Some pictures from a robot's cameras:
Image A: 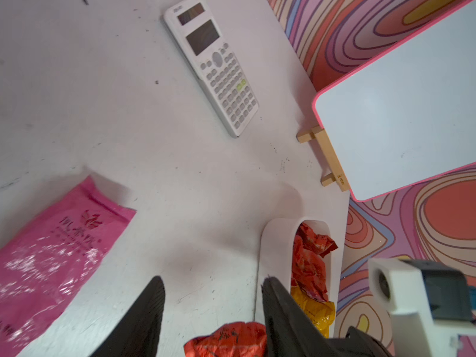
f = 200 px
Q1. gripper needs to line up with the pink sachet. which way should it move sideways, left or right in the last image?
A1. left

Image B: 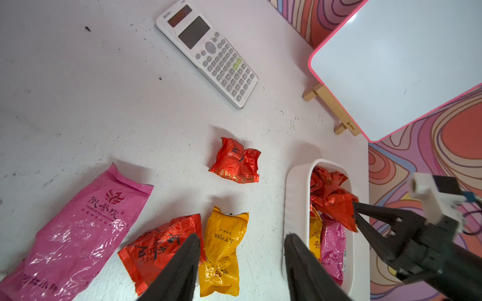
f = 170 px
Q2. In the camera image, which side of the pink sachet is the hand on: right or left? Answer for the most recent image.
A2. right

